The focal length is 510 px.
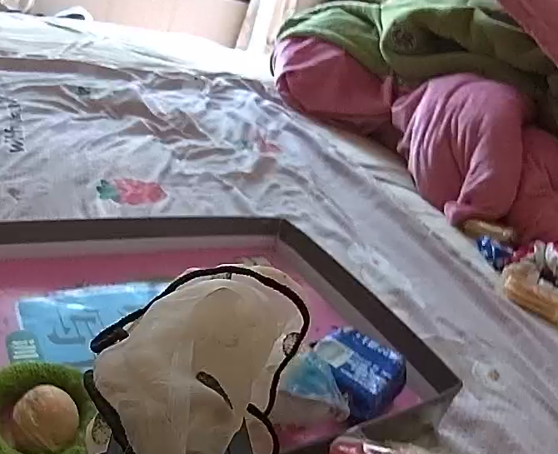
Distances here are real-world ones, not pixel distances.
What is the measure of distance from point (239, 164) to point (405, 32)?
0.533 meters

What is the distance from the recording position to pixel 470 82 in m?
0.814

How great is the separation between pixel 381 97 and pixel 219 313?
97.0cm

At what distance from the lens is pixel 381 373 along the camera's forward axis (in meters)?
0.290

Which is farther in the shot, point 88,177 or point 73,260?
point 88,177

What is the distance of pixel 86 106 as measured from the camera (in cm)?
66.7

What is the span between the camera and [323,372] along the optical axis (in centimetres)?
24.2

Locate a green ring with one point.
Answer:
(19,421)

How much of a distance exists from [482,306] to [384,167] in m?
0.423

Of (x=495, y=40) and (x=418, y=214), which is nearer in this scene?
(x=418, y=214)

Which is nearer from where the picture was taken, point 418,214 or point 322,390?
point 322,390

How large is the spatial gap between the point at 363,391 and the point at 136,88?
0.671 m

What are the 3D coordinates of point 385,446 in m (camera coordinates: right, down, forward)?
(0.052, 0.099, 0.219)

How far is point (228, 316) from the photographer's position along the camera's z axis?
0.106 meters

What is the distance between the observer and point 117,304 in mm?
321

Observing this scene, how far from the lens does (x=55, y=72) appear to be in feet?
2.548

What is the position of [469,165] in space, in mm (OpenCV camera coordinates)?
(296, -99, 757)

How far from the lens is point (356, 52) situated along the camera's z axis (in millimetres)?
1041
